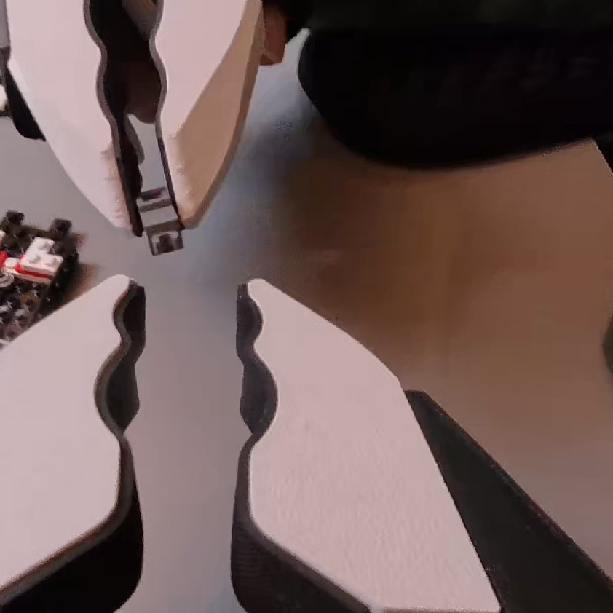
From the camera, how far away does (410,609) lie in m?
0.065

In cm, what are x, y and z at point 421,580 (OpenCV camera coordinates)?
(1.2, 3.1, 6.8)

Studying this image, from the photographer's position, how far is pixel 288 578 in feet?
0.221

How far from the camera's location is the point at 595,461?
20.6cm

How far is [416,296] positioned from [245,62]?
127 millimetres

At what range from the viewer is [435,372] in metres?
0.222

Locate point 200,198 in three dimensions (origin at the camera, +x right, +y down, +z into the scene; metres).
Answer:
(-0.026, -0.026, 0.139)

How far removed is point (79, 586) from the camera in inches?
2.47

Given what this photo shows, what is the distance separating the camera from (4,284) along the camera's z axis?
22.5cm

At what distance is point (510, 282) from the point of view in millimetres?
250

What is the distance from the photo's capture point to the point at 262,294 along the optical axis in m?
0.119

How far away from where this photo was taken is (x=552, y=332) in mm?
236

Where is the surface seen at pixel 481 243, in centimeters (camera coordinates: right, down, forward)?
(6.8, -2.5, 26.2)
